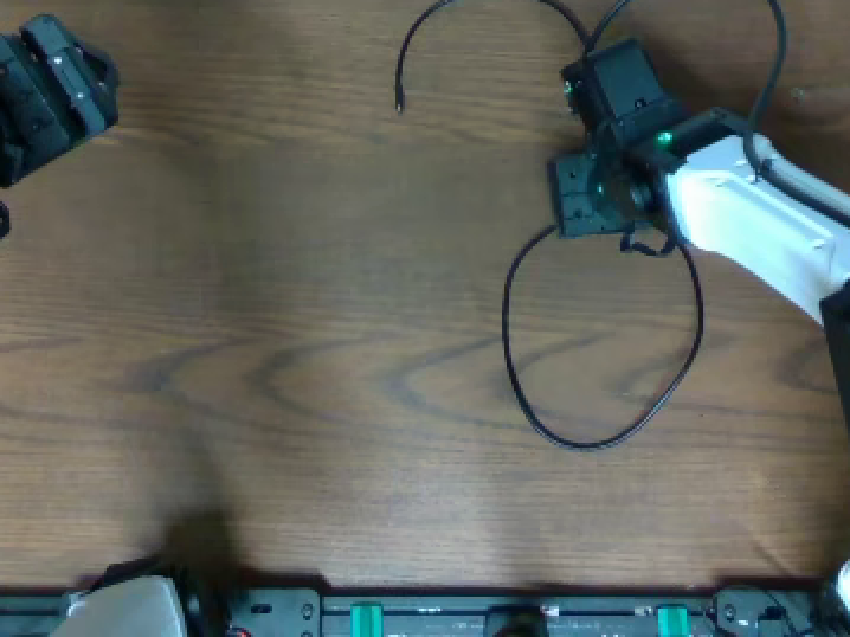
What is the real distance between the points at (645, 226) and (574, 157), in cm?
7.8
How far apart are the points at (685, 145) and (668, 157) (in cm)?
1.5
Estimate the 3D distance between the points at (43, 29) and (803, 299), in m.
0.420
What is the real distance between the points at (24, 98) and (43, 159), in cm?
3.3
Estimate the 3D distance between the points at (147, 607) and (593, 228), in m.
0.422
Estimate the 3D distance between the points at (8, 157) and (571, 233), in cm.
44.1
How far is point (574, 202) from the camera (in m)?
0.847
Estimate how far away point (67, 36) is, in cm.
56.9
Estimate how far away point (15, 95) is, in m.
0.550
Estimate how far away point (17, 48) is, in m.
0.544
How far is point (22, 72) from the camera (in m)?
0.545
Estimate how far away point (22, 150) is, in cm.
55.8
